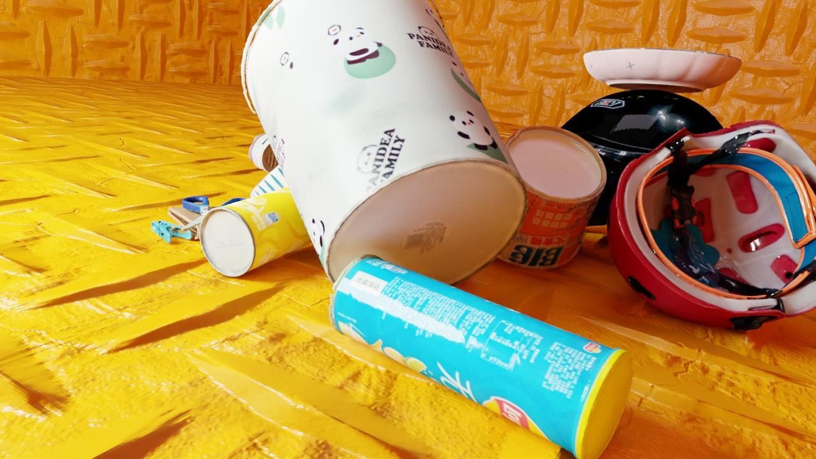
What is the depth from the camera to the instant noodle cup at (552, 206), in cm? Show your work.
Opposite edges: (546, 125), (546, 269)
Actual span across the view ≈ 17.1 cm
Span in the image = 269 - 125 = 144 px
Focal length ≈ 580 px
Depth = focal length * actual span / span in the image = 580 * 17.1 / 144 = 68.9 cm
